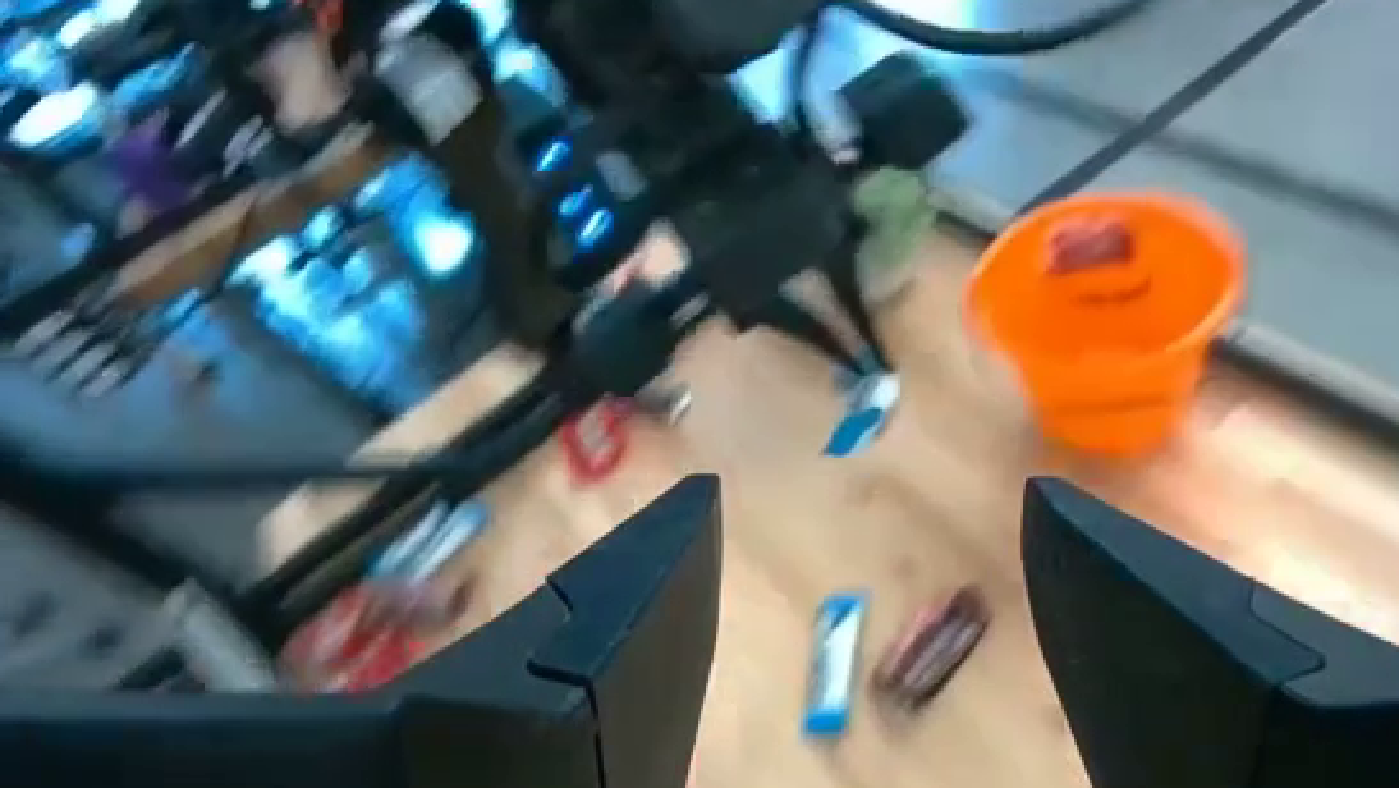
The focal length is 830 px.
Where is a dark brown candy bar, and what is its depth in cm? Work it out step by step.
Position in the image: (939, 638)
Opposite edges: (891, 699), (977, 591)
Apparent size = sqrt((977 - 891)^2 + (699 - 591)^2) = 138 px
Physical size: about 8.9 cm
Depth = focal length * physical size / apparent size = 830 * 8.9 / 138 = 53.5 cm
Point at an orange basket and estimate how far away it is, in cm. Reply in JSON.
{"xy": [1101, 331], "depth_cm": 64.6}
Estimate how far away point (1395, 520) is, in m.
0.510
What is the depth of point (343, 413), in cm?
177.1
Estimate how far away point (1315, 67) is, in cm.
211.7
